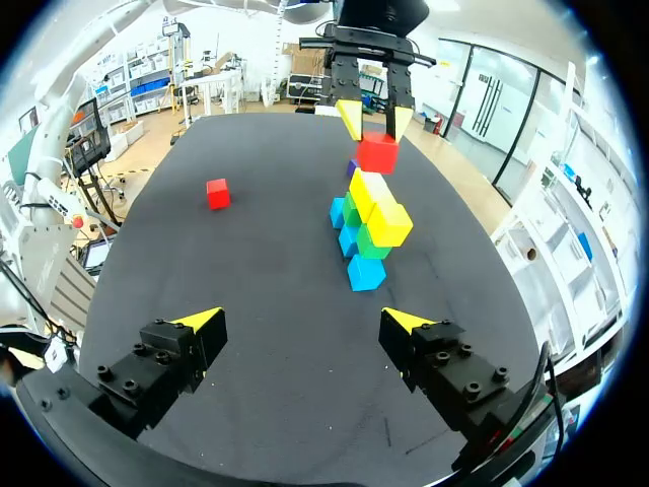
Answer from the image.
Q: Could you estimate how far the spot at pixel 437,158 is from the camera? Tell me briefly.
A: 253 cm from the camera.
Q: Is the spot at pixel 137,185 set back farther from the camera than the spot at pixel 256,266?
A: yes
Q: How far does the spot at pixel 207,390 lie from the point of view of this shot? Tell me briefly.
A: 14 cm or so.
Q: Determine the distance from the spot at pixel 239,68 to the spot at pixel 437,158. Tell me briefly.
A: About 294 cm, straight-line.
